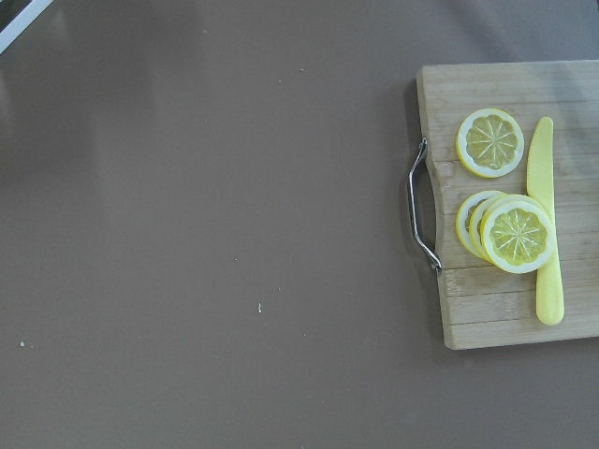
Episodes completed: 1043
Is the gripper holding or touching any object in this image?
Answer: No gripper is clearly visible in the image, and nothing is seen being held.
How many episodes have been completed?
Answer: 1043 episodes
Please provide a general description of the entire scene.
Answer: The scene shows a largely empty grey-brown surface viewed from above. At the right is a wooden board with a metal handle, bearing several lemon slices and a yellow knife. A few small specks are scattered across the surface.
Would the point at [531, 77] be more than 20 centimetres from the camera in this shot? Write 1 for yes and 0 for no.
Answer: 1
Along the viewing direction, how far away is the lemon slices at [505, 229]?
Answer: Approximately 34.3 centimetres.
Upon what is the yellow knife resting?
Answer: The yellow knife is resting on a wooden board.
